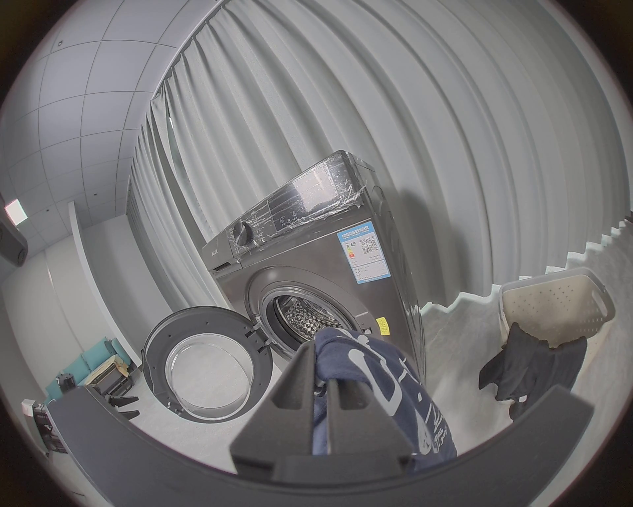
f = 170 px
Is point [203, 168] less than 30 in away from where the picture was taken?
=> No
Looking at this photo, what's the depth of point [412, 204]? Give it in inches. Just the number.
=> 29.2
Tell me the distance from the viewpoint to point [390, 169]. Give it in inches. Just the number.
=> 29.2
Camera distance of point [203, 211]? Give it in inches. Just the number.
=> 49.7
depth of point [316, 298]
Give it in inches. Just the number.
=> 16.1
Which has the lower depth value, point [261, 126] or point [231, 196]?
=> point [261, 126]
